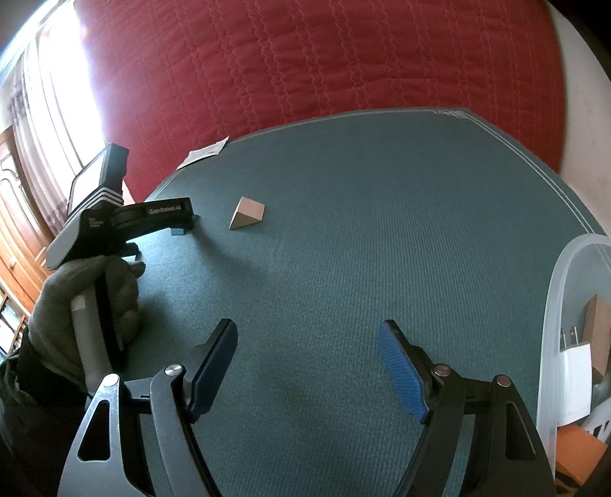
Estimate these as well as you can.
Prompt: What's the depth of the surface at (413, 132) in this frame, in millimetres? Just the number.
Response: 325

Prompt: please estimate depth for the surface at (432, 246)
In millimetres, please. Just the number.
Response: 160

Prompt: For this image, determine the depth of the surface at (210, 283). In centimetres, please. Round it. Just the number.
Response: 19

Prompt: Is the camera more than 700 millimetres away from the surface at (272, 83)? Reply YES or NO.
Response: NO

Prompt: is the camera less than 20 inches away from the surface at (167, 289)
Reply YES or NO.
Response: YES

